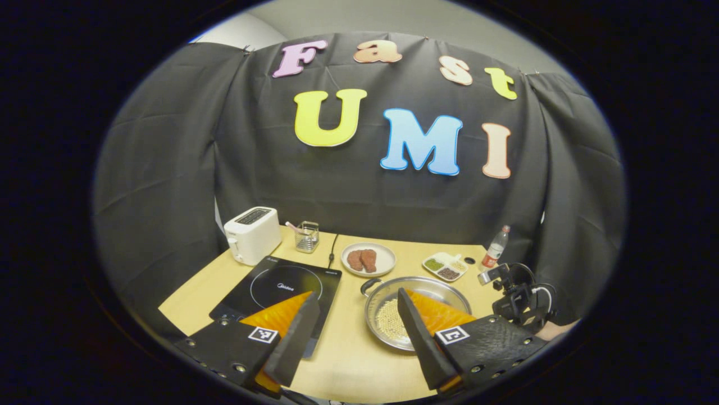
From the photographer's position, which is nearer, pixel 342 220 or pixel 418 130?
pixel 418 130

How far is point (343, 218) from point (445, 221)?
52.0cm

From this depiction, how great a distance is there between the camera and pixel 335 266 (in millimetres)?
649

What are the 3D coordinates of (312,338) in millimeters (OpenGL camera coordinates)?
(-106, -334, -294)

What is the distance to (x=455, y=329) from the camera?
0.069m

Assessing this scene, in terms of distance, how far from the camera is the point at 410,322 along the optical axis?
0.102 metres

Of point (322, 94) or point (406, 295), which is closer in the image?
point (406, 295)

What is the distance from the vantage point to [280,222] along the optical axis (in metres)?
0.951

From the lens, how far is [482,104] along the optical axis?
60.2 centimetres

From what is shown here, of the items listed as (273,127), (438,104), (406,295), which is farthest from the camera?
(273,127)

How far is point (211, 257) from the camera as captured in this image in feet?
2.527

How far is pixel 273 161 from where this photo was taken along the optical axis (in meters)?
0.840

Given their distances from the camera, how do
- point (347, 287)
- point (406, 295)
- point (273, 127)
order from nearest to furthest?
point (406, 295)
point (347, 287)
point (273, 127)

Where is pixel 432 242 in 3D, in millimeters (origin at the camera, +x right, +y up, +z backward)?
(389, -209, -888)

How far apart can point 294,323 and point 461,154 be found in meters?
0.902

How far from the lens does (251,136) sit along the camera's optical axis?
2.638 feet

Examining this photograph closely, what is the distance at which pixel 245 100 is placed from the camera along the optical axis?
0.726 m

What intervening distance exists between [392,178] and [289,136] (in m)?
0.561

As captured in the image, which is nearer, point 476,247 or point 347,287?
point 347,287

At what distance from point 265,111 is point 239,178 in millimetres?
469

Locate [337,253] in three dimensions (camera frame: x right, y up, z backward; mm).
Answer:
(-94, -219, -739)

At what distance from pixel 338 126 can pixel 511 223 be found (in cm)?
112.7

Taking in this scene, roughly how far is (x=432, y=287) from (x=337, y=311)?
30.7cm
